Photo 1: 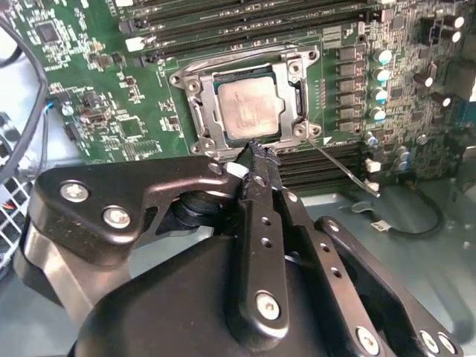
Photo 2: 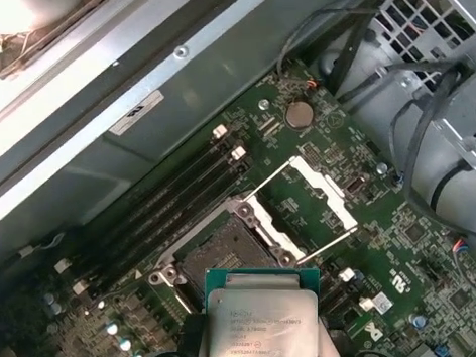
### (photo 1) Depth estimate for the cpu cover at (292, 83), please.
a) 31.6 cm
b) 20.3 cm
b

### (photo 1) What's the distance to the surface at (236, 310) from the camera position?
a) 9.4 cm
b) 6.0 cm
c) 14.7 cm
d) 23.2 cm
b

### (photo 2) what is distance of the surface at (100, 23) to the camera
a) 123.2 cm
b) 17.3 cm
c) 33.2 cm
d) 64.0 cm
c

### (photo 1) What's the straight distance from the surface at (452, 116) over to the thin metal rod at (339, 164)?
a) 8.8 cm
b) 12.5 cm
a

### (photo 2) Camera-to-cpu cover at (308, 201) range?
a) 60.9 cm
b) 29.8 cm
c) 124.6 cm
b

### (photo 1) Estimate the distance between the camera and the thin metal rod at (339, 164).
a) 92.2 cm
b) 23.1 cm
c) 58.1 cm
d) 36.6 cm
b

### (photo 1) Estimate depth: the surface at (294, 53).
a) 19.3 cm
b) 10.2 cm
a

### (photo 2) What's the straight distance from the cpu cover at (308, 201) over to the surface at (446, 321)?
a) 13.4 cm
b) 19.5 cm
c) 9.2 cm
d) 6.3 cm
a

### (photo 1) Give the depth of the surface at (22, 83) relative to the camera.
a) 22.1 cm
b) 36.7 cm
a

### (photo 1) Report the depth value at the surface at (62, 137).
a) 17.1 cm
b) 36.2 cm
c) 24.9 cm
c

